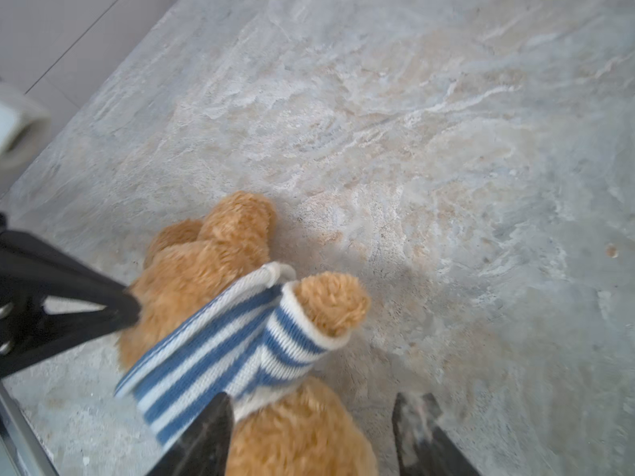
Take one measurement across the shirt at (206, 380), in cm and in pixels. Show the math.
Physical size ≈ 10.7 cm
Edge pixels: (148, 427), (300, 306)
Size in pixels = √((300 − 148)² + (427 − 306)²) = 194 px
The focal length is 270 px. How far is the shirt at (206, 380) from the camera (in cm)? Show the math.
Depth = focal length × physical size ÷ size in pixels = 270 × 10.7 ÷ 194 = 14.9 cm
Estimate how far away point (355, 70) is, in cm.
35.8
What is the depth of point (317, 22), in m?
0.416
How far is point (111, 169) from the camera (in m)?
0.415
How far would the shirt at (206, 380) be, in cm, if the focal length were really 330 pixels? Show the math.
Depth = focal length × physical size ÷ size in pixels = 330 × 10.7 ÷ 194 = 18.2 cm
